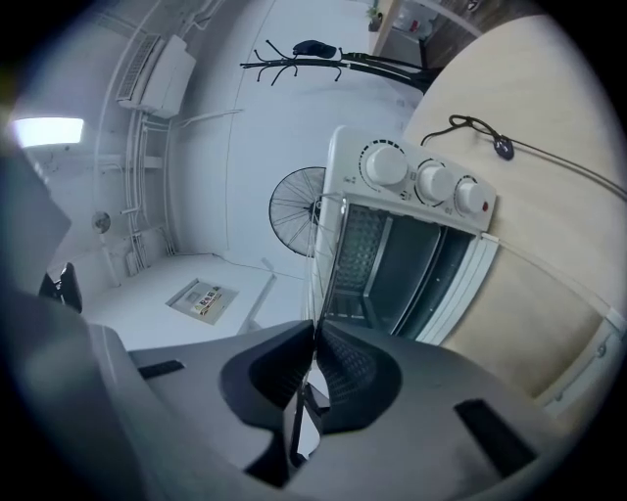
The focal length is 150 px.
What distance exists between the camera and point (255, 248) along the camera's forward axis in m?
1.715

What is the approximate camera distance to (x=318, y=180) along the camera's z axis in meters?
1.055

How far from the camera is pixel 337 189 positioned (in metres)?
0.148

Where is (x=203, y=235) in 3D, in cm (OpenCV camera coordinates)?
(-147.8, -14.6, 170.9)

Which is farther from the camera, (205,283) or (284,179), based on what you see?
(205,283)

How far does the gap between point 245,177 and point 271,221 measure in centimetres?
74.1

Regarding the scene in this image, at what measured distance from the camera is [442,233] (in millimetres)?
227

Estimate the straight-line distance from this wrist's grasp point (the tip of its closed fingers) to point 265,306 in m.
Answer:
1.353

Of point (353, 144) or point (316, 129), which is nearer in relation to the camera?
point (353, 144)

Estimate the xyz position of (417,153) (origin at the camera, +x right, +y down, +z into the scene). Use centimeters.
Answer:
(11.4, -10.2, 12.6)

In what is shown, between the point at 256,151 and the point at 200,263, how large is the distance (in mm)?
1525

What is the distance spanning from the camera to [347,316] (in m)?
0.398

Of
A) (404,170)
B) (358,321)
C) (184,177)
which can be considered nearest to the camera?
(404,170)

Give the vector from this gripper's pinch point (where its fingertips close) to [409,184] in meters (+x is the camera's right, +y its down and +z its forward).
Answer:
(0.112, -0.121, 0.032)

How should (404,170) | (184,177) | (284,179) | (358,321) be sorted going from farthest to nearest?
(184,177) > (284,179) > (358,321) > (404,170)

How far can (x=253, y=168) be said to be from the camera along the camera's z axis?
1.413 metres

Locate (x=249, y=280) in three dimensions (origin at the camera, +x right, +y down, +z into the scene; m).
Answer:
(-0.702, 0.373, 1.516)

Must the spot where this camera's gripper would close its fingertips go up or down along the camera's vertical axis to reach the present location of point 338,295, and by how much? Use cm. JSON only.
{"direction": "down", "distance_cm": 11.0}

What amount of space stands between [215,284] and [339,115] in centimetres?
215.8

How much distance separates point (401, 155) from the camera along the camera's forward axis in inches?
4.68

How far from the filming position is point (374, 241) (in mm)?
421

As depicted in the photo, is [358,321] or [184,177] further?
[184,177]

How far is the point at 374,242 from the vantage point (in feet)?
1.386

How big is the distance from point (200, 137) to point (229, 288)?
5.970 ft

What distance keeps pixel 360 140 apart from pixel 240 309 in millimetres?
1355

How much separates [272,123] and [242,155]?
46.3cm

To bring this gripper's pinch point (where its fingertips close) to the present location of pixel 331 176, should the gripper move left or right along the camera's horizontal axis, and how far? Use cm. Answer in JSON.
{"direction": "right", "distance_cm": 2.5}
